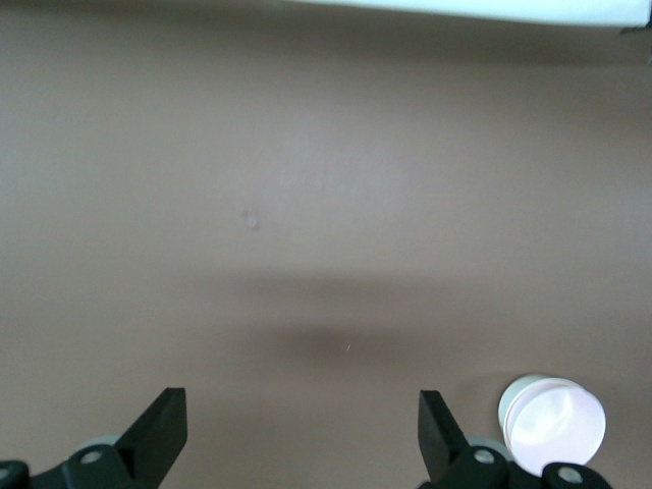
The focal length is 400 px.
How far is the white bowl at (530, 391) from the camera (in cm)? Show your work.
True size ~ 12.5 cm
Edges: (503, 432), (604, 408)
Size in the image = sqrt((604 - 503)**2 + (432 - 408)**2) = 104 px
Distance = focal length * true size / size in the image = 400 * 12.5 / 104 = 48.1 cm
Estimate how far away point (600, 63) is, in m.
0.50
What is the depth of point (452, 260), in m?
0.52
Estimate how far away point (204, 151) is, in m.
0.51
